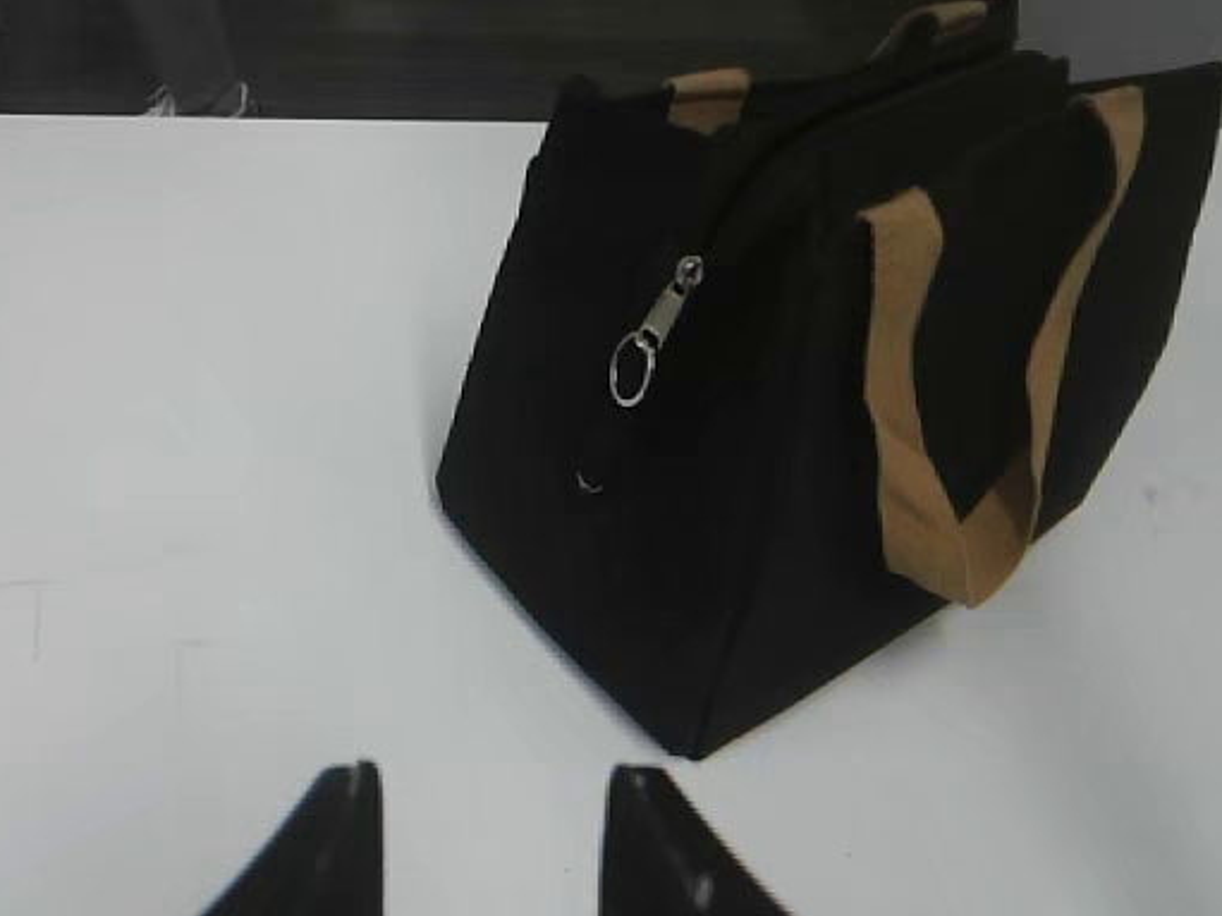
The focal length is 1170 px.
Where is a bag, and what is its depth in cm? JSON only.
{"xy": [912, 261], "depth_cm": 28.5}
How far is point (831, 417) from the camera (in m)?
0.307
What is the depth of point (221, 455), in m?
0.501
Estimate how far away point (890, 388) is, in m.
0.308
